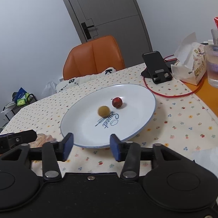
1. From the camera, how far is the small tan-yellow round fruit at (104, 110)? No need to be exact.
29cm
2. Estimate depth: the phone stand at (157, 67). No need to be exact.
36cm
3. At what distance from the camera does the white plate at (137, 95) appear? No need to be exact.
29cm
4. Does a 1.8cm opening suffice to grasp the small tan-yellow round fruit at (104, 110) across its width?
no
